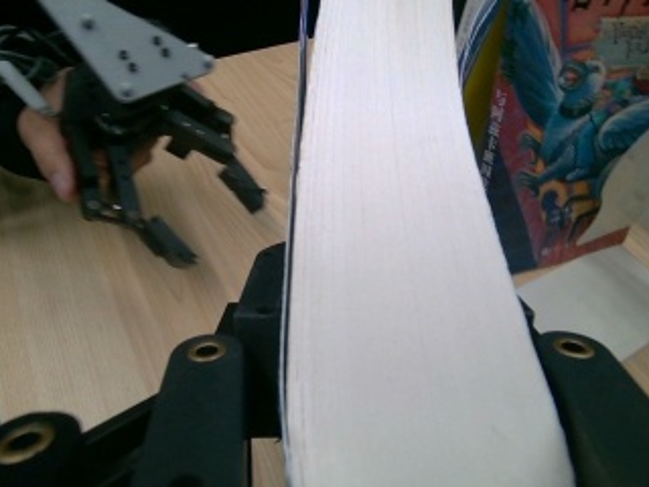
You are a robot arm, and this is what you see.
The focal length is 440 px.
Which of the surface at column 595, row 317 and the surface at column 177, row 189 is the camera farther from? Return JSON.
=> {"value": "surface at column 177, row 189"}
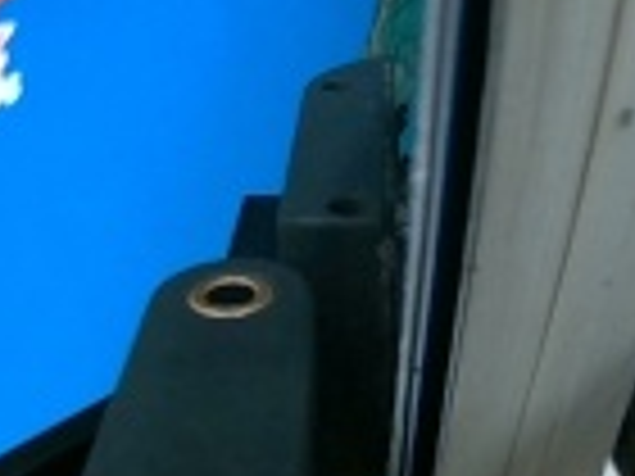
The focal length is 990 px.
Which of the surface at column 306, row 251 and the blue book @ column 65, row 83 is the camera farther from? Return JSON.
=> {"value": "blue book @ column 65, row 83"}
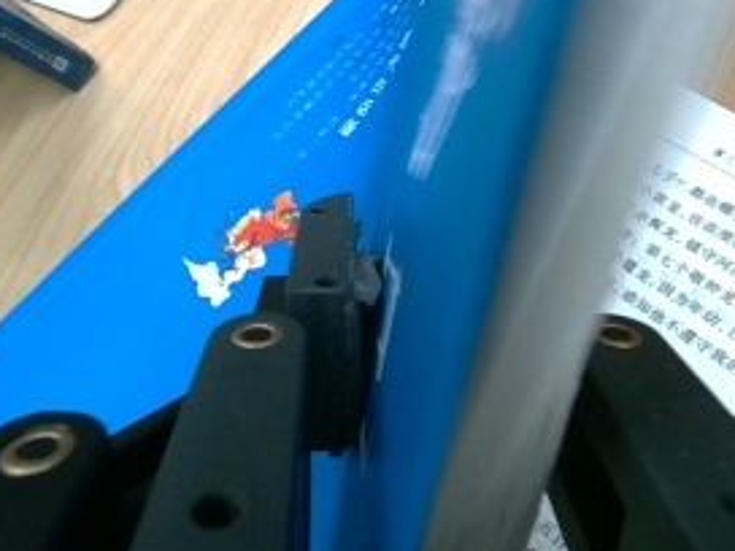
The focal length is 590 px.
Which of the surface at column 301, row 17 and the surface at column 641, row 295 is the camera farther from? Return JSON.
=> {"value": "surface at column 301, row 17"}
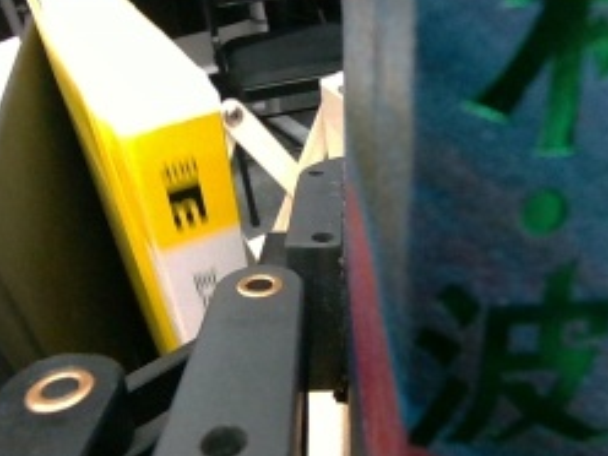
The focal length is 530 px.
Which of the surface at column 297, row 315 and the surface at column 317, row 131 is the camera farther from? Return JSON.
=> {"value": "surface at column 317, row 131"}
